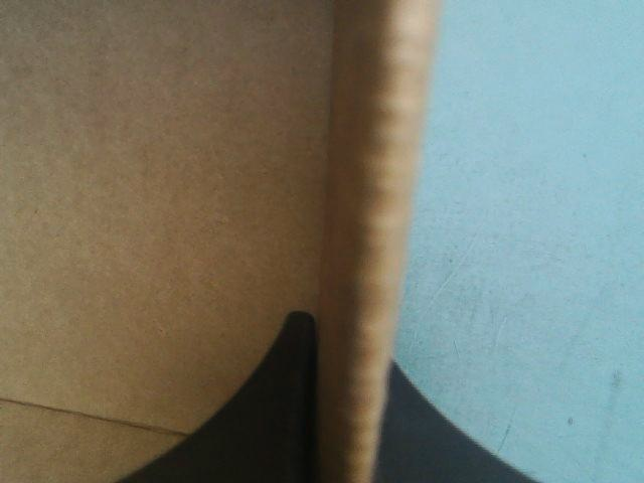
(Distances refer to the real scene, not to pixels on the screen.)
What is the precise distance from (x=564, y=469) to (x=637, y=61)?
0.278 m

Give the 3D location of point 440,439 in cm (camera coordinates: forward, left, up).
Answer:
(7.0, -1.7, -3.1)

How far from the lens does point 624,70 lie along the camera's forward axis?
1.163 feet

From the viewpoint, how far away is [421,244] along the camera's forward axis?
1.091ft

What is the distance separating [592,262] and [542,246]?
0.031 meters

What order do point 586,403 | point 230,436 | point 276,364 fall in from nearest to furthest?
point 230,436
point 276,364
point 586,403

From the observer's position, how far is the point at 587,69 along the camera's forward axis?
357 mm

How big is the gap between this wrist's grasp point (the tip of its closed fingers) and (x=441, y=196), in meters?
0.237

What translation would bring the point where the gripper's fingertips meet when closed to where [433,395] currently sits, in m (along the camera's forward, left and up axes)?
(0.185, -0.068, -0.077)

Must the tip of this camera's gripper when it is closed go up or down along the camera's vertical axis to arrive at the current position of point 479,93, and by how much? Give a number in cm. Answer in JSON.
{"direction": "up", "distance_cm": 12.2}

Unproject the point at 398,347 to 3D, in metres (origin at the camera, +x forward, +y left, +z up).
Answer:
(0.317, -0.050, -0.082)

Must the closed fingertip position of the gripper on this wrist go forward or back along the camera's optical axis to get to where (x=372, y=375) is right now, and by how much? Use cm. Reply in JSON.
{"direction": "back", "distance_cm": 3.3}

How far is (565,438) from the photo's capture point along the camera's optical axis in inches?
11.62

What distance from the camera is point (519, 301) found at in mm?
318

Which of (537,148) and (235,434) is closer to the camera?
(235,434)

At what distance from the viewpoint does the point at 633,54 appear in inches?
14.08

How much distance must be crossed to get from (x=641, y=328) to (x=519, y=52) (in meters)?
0.203

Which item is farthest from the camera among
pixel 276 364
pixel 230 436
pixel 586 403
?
pixel 586 403

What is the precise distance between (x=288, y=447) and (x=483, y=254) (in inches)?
11.16

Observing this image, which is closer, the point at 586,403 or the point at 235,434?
the point at 235,434

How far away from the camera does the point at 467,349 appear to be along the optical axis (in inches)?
12.33

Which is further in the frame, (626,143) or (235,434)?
(626,143)

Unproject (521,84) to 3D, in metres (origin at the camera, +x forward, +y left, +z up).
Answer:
(0.358, -0.144, 0.096)

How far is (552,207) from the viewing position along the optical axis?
0.332m

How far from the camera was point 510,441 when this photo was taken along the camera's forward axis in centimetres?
29.7

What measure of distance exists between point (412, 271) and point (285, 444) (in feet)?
0.883

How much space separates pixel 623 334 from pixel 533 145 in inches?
5.23
